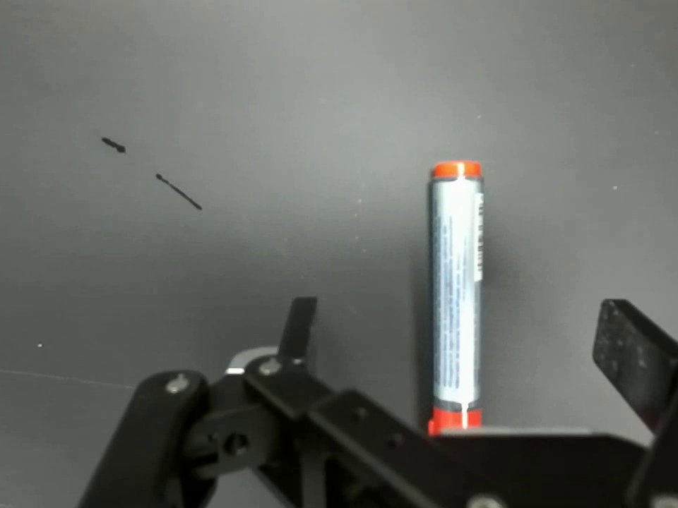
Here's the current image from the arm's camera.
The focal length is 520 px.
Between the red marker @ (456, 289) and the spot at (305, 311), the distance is 7.8 cm.
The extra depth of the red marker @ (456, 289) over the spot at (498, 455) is 11.0 cm.
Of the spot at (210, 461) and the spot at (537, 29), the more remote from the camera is the spot at (537, 29).
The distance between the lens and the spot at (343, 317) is 21.3 cm.
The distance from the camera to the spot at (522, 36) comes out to 20.3 cm.
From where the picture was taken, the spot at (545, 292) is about 20.9 cm away.
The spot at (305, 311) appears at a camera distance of 14.4 cm.
